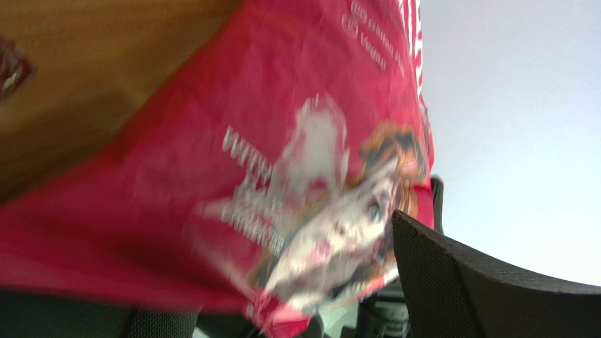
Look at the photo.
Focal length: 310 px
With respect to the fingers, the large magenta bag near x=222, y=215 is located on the left.
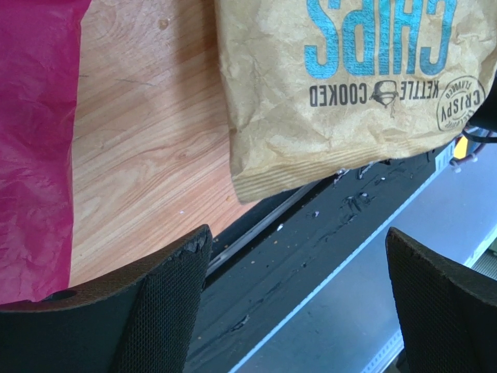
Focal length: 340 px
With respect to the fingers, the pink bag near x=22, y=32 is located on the left.
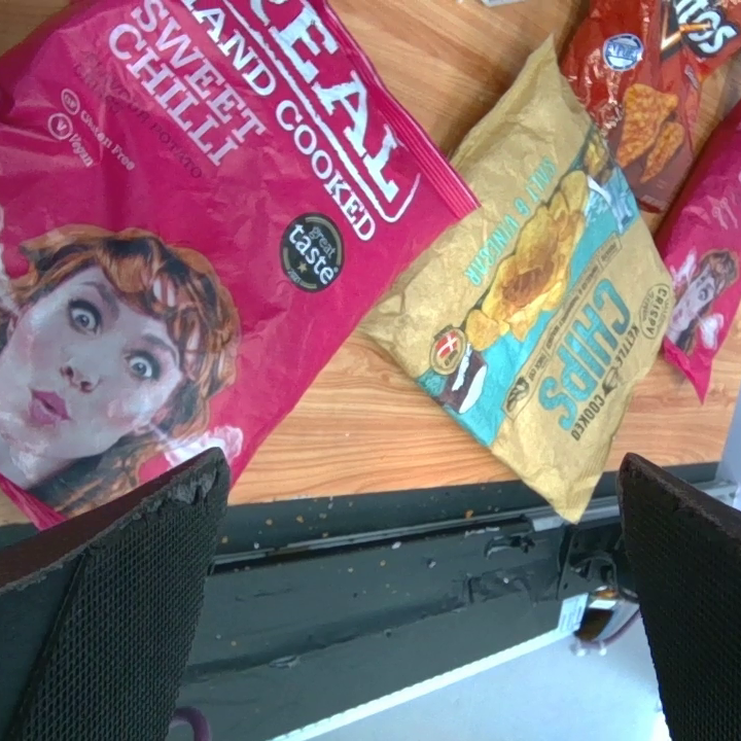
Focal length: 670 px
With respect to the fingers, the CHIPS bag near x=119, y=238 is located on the left.
